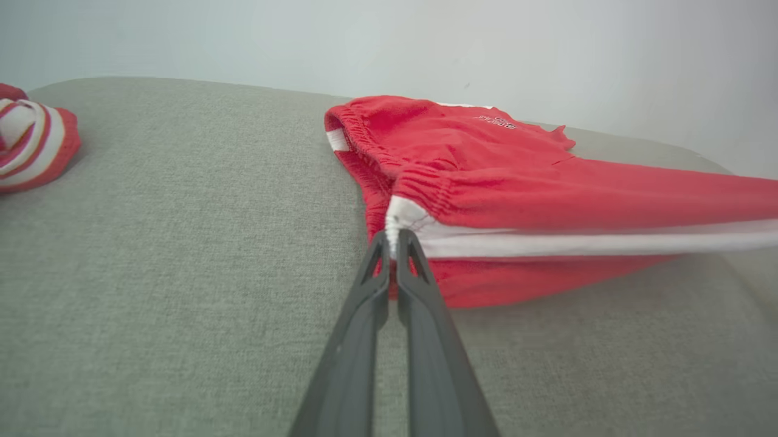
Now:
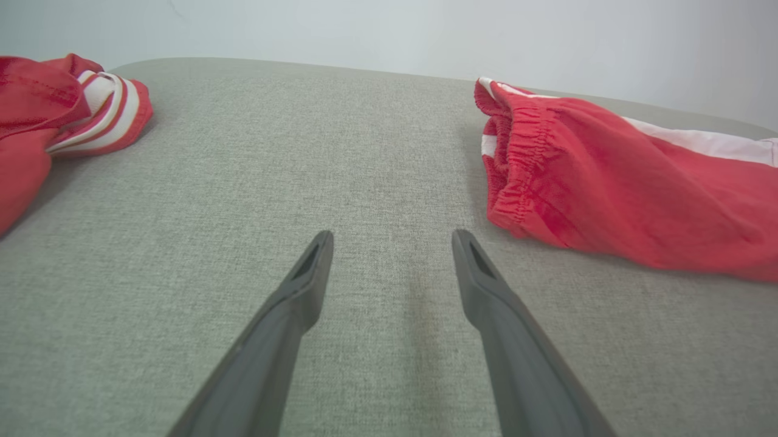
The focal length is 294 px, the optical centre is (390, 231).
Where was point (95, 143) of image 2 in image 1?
[12, 179]
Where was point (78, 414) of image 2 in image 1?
out of view
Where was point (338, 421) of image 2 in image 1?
out of view
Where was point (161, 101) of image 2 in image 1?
[92, 129]
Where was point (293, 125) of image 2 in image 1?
[237, 157]
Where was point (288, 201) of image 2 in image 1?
[227, 241]
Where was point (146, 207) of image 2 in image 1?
[67, 252]
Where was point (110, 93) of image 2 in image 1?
[31, 124]
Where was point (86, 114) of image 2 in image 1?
[2, 147]
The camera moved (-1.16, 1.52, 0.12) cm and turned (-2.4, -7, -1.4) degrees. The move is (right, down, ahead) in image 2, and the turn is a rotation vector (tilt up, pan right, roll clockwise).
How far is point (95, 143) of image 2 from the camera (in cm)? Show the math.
Same point in image 1: (12, 179)
Lens distortion: too large to triangulate
Depth by eye ~ 18.7 cm
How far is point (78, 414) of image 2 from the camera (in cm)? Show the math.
Same point in image 1: out of view, so can't triangulate
Depth by eye ~ 10.7 cm
